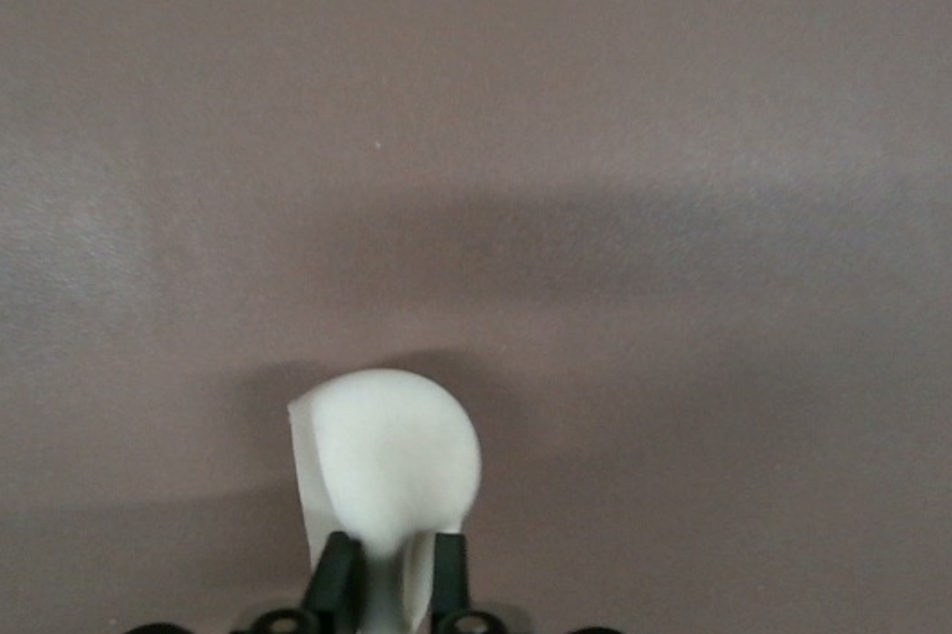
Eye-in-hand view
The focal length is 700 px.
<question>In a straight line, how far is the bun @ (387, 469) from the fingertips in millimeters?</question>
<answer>32 mm</answer>
